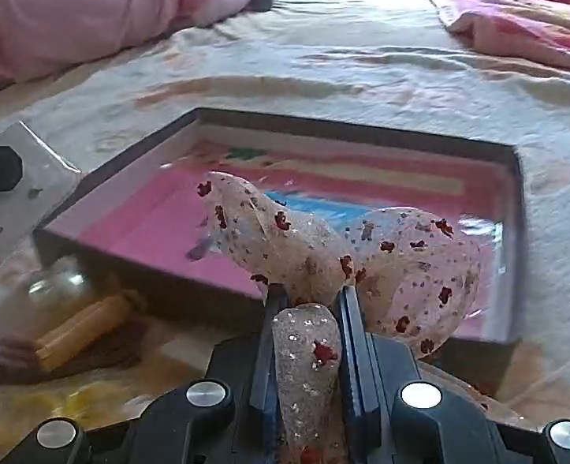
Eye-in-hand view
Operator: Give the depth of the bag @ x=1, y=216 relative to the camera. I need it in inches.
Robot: 7.5 in.
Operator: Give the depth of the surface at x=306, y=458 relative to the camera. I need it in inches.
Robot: 3.7 in.
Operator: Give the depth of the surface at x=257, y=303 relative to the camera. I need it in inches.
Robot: 9.1 in.
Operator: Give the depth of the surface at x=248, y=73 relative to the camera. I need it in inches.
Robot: 26.5 in.
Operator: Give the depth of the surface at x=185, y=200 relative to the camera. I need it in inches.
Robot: 15.0 in.
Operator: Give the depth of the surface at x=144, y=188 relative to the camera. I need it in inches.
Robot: 15.8 in.
